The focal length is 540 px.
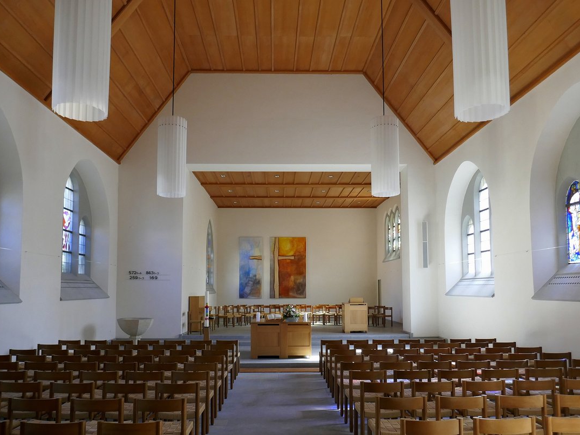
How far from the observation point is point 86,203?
1354cm

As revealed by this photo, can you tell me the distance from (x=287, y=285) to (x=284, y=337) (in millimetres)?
12335

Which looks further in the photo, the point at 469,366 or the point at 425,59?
the point at 425,59

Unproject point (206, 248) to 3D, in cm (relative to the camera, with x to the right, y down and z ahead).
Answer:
(-315, 118, 2043)

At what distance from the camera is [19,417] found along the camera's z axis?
5.15 meters

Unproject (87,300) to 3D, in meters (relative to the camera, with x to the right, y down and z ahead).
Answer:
(-4.66, 1.90, 12.37)

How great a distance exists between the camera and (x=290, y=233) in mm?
24344

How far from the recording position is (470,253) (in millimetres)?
13547

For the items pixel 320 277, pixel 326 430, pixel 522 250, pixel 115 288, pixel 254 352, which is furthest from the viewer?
pixel 320 277

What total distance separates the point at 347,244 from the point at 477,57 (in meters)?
18.6

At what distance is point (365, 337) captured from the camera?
46.6ft

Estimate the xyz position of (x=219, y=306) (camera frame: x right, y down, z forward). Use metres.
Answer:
(-2.59, 3.27, 19.73)

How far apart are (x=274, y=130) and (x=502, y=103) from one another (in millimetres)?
8919

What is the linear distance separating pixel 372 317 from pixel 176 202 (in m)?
8.38

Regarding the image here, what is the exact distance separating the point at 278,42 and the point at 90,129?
488 cm

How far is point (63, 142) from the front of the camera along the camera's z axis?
36.4ft

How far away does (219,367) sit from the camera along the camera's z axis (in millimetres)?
7679

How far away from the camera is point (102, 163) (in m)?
13.2

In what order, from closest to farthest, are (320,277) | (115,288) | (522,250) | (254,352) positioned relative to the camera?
(522,250) → (254,352) → (115,288) → (320,277)

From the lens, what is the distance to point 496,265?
1102 centimetres

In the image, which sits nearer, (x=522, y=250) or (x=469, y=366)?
(x=469, y=366)

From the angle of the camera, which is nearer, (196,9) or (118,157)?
(196,9)

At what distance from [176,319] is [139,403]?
32.5ft
